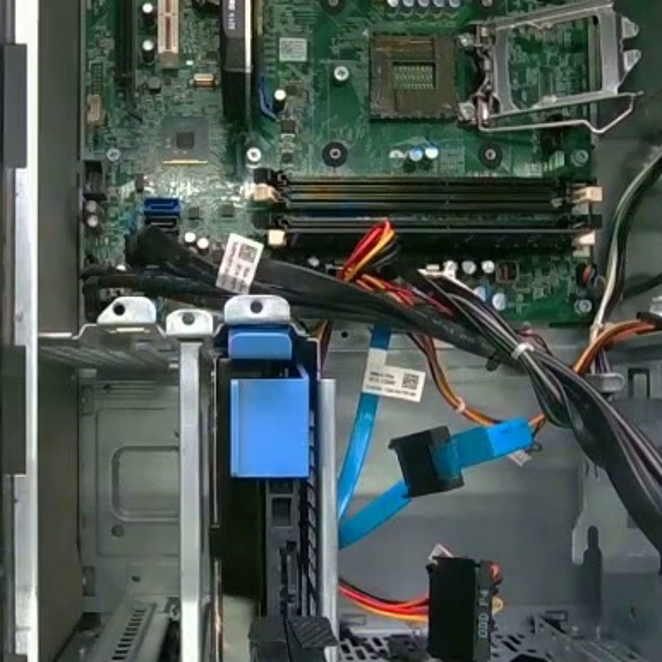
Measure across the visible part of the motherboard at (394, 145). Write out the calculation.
True span: about 24.1 cm
Edge pixels: (84, 145), (590, 145)
Apparent span = 590 - 84 = 506 px
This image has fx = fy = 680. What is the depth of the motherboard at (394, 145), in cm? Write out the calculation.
Distance from the camera = focal length * true span / apparent span = 680 * 24.1 / 506 = 32.4 cm
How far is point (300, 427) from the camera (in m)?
0.181
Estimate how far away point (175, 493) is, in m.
0.332
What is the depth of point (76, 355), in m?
0.243
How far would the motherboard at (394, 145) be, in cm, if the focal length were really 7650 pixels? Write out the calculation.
Distance from the camera = focal length * true span / apparent span = 7650 * 24.1 / 506 = 364.4 cm
